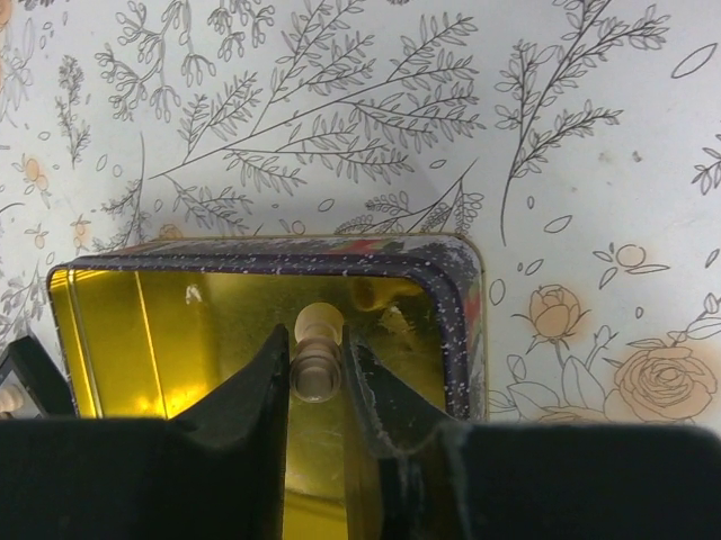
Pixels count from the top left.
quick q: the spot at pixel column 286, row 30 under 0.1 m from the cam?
No.
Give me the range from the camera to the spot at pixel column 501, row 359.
183 mm.
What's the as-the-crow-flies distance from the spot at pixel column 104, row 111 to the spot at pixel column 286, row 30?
109 mm.
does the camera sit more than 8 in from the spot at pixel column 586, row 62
No.
